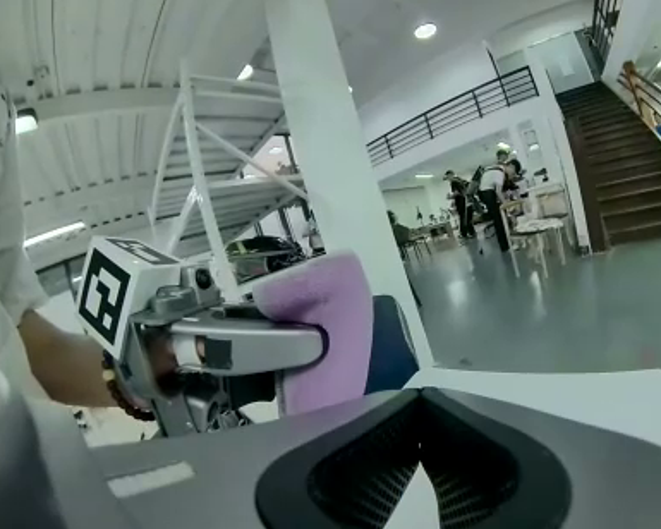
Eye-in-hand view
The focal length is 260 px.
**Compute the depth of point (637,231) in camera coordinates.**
4.1 feet.

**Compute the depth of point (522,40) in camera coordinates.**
13.8 feet.

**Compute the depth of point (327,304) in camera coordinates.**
0.6 feet.

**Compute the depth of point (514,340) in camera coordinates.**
3.9 feet.

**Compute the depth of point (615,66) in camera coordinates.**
6.1 feet.

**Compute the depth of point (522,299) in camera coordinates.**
5.1 feet.

